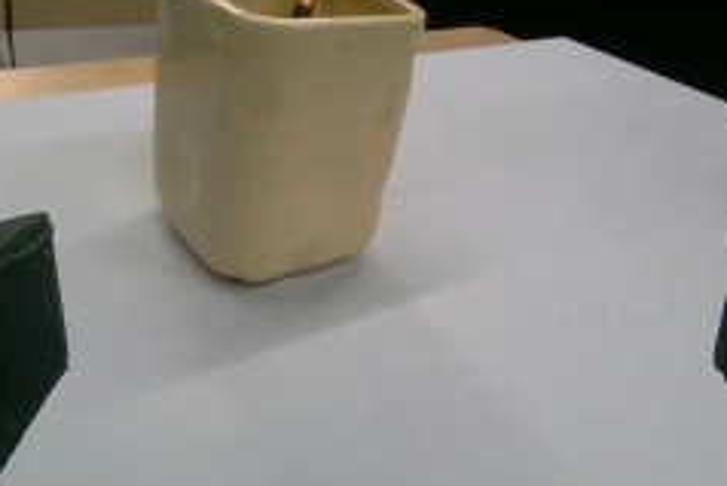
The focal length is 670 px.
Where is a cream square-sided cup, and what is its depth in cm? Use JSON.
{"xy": [282, 90], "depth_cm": 22.3}
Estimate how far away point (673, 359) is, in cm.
27.7
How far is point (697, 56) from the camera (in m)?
1.03
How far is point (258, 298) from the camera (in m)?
0.27
